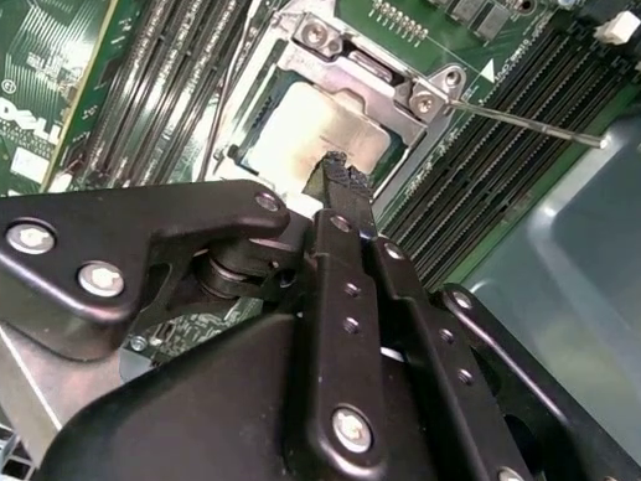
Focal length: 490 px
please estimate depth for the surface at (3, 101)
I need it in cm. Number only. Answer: 17.6
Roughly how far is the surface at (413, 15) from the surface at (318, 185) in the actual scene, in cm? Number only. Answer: 6.9
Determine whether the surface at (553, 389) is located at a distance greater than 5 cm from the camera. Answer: yep
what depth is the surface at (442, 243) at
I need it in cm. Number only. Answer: 21.3
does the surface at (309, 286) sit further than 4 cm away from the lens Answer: yep
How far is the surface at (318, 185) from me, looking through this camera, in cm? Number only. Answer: 15.4
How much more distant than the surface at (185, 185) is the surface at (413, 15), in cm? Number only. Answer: 6.5
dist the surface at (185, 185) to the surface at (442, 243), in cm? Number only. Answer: 13.8
